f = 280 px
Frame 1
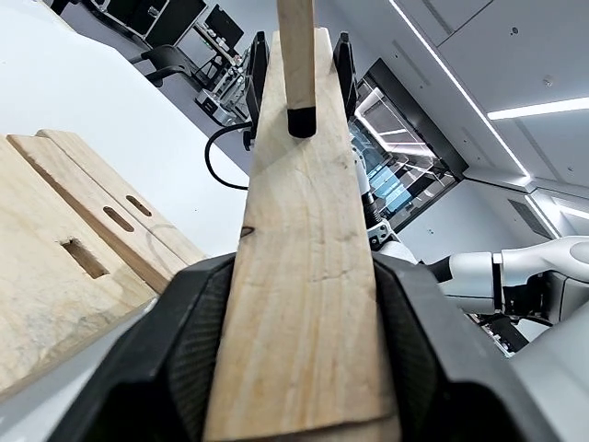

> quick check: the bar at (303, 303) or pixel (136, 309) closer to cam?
The closer one is the bar at (303, 303).
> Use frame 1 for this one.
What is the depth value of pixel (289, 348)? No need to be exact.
The depth is 69mm.
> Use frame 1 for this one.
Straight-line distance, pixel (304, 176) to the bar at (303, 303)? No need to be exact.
approx 53mm
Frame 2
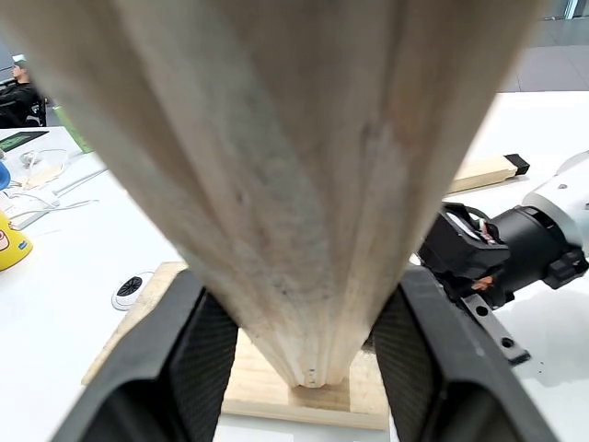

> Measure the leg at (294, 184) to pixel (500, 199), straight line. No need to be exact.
Approximately 358mm.
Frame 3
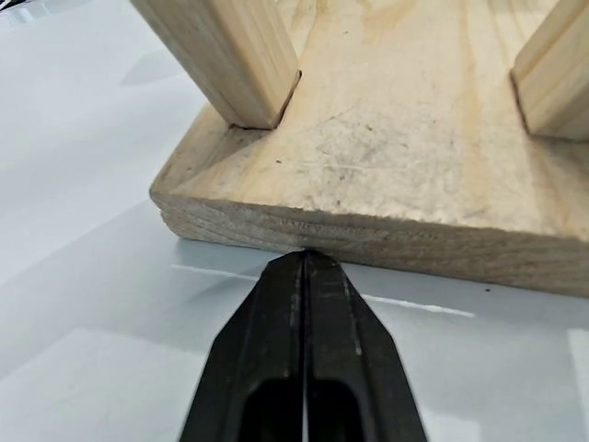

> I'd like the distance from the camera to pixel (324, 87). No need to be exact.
104mm or so.
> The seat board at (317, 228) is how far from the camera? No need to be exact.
Roughly 81mm.
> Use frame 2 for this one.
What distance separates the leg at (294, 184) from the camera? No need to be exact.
The depth is 47mm.
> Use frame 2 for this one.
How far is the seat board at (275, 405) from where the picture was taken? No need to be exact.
About 170mm.
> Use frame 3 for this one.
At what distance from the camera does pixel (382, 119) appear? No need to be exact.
Depth: 91mm.
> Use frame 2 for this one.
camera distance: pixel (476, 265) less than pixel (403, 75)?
no
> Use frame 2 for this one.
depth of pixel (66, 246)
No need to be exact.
Maybe 367mm.
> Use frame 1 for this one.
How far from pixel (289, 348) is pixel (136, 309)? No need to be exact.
It's about 193mm.
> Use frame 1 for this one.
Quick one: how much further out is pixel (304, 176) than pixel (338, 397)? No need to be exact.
Approximately 46mm.
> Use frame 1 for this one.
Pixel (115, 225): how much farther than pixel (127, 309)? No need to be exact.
Estimated 56mm.
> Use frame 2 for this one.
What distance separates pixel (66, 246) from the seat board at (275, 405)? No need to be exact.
My estimate is 364mm.
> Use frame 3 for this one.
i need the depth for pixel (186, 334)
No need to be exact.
I'd estimate 92mm.
